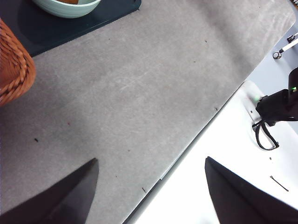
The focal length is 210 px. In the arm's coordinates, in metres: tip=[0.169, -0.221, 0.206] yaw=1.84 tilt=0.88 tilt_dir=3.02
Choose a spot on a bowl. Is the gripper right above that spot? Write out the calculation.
Bowl: at (68, 7)
Spot straight below the gripper: (94, 189)
Gap right in the image ≈ -0.070 m
Gap up in the image ≈ 0.219 m
Image right, in the arm's axes = (cos(yaw), sin(yaw)) = (cos(1.84), sin(1.84)) = (-0.266, 0.964)
Image up, in the arm's axes = (-sin(yaw), cos(yaw)) = (-0.964, -0.266)
Move = gap right × image right + gap up × image up = -0.070 × (-0.266, 0.964) + 0.219 × (-0.964, -0.266) = (-0.192, -0.126) m
Target = tip + move = (0.169, -0.221) + (-0.192, -0.126) = (-0.023, -0.347) m
Distance to move = √((-0.192)² + (-0.126)²) = 0.230 m
Lined up (within 0.02 m)? 0.230 ≥ 0.02, so no
